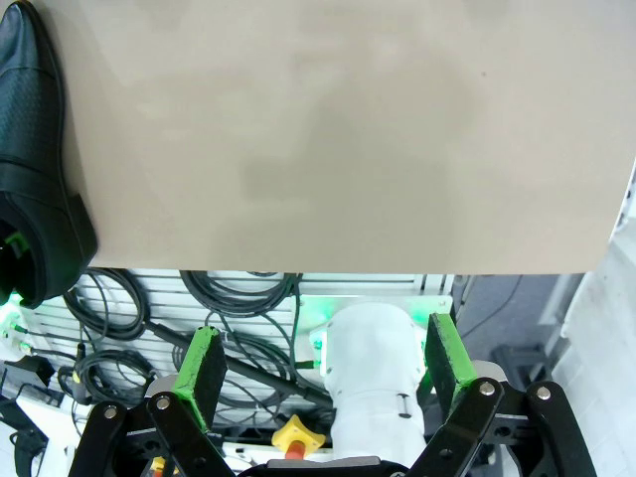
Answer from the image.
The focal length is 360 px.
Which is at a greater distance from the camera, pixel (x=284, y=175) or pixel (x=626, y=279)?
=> pixel (x=626, y=279)
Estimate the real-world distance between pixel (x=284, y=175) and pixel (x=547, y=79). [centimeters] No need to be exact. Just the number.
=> 23
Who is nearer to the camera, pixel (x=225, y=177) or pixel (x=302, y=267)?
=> pixel (x=225, y=177)
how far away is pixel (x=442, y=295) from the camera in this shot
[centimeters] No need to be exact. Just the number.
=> 52
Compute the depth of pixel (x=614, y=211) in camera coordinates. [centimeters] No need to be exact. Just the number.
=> 27
